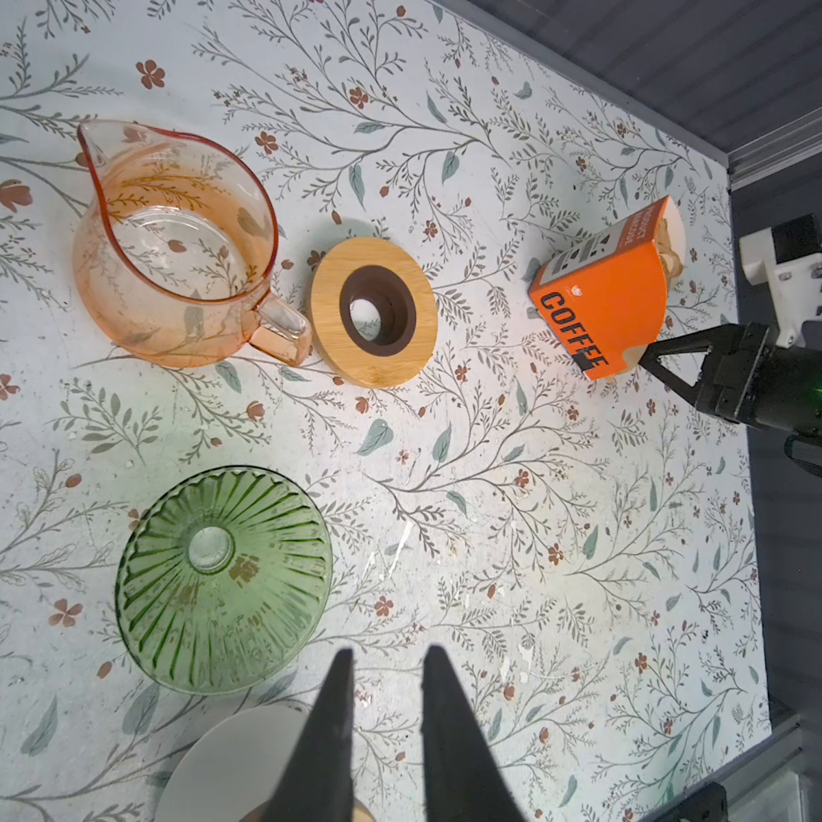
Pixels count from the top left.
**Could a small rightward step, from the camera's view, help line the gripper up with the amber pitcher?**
no

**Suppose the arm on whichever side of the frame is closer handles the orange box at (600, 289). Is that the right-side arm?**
yes

